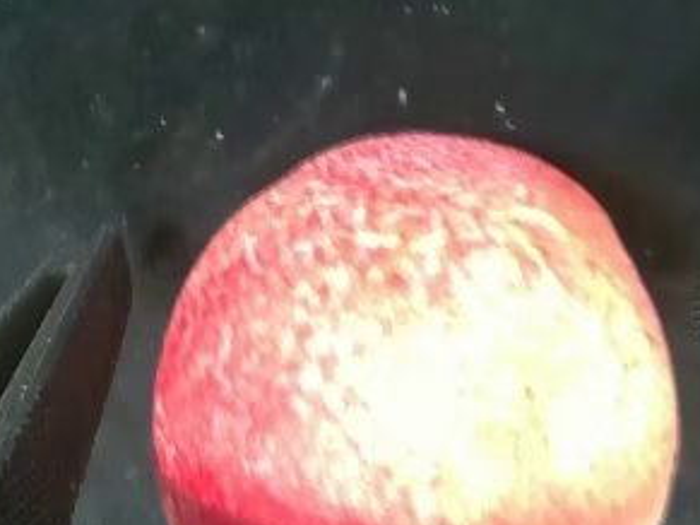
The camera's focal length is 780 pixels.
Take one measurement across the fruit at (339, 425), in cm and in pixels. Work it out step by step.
True size ~ 5.6 cm
Edge pixels: (155, 425), (674, 425)
Size in pixels = 674 - 155 = 519 px
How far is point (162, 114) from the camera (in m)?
0.119
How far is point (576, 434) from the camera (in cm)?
7.3
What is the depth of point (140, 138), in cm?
12.1
